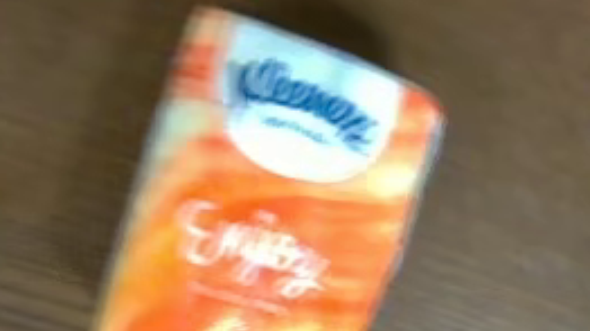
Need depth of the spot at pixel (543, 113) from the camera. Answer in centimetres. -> Approximately 18.0 centimetres
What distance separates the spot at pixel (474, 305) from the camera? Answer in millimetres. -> Approximately 182 millimetres
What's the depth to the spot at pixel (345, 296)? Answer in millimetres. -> Approximately 150 millimetres
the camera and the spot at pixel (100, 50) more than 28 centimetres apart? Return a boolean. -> False
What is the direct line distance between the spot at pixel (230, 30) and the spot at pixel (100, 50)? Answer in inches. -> Approximately 1.5 inches
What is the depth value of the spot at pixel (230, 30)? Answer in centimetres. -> Approximately 14.2 centimetres
